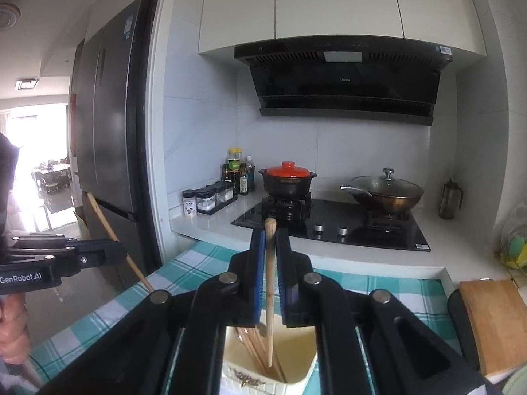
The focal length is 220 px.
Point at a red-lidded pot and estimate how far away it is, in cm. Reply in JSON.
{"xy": [287, 180], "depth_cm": 89.0}
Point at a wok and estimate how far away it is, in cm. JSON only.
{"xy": [384, 194], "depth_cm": 70.0}
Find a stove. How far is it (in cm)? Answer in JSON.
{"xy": [348, 230], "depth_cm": 78.3}
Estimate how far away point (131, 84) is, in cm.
74.6
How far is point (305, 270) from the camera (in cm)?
8.4
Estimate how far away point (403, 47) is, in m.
0.60
